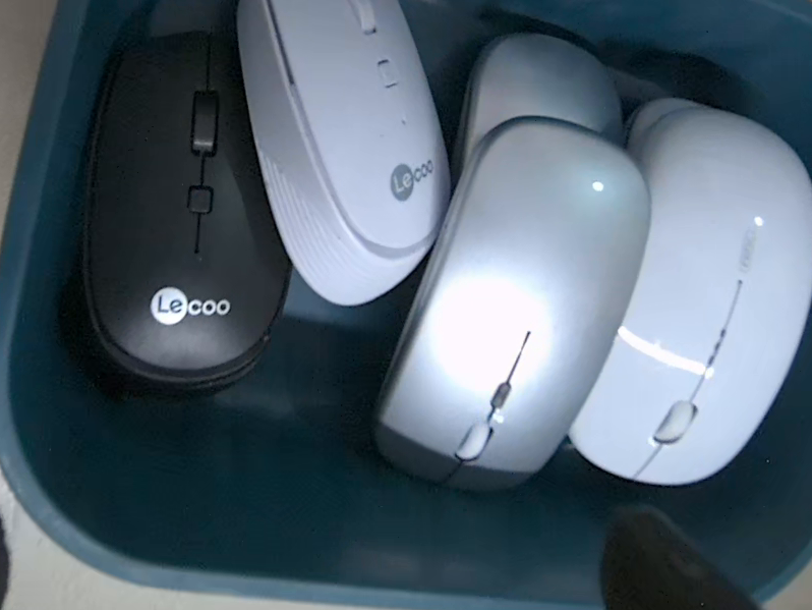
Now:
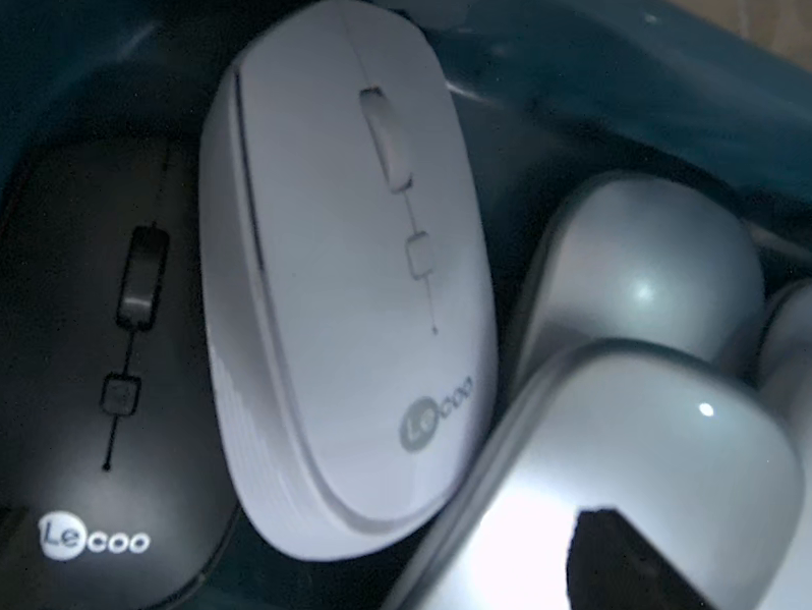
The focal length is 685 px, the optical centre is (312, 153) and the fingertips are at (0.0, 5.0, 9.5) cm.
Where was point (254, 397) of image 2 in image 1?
[294, 169]
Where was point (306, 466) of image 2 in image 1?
[336, 207]
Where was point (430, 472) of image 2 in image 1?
[415, 219]
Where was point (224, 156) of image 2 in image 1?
[258, 15]
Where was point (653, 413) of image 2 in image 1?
[553, 157]
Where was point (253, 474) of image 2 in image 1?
[298, 230]
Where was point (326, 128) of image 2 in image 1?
out of view
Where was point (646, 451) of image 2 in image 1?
[552, 182]
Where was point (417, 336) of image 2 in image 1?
[391, 124]
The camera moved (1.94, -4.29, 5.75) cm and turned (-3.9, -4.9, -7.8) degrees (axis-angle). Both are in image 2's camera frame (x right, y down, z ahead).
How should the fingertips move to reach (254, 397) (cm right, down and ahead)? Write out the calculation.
Same point in image 1: (294, 169)
Lens distortion: small
Corrected for the turn = (294, 169) rotated by (3.9, 4.9, 7.8) degrees = (354, 124)
Disparity in y = 124 - 397 = -273 px
Pixels from centre = 124 - 153 = -29 px
Depth = (focal length · move down - pixels from centre · move ahead) / disparity = (685 · (-4.29) - (-29) · 5.75) / (-273) = (-2938.65 - (-166.75)) / (-273) = -2771.9 / (-273) = 10.2 cm
Right of the camera ≈ -0.8 cm
Down from the camera ≈ 3.4 cm
Offset = (right, down, depth) - fingertips = (-0.8, 3.4, 10.2) - (0.0, 5.0, 9.5) = (-0.8, -1.6, 0.7) cm
Would the fingertips close on that exact spot? maybe
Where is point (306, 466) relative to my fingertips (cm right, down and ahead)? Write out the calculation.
Same point in image 1: (336, 207)
Lens distortion: small
Corrected for the turn = (336, 207) rotated by (3.9, 4.9, 7.8) degrees = (390, 167)
Disparity in y = 167 - 466 = -299 px
Pixels from centre = 167 - 153 = 14 px
Depth = (focal length · move down - pixels from centre · move ahead) / disparity = (685 · (-4.29) - 14 · 5.75) / (-299) = (-2938.65 - 80.5) / (-299) = -3019.15 / (-299) = 10.1 cm
Right of the camera ≈ -0.1 cm
Down from the camera ≈ 4.3 cm
Offset = (right, down, depth) - fingertips = (-0.1, 4.3, 10.1) - (0.0, 5.0, 9.5) = (-0.1, -0.7, 0.6) cm
Would the fingertips close on that exact spot? maybe
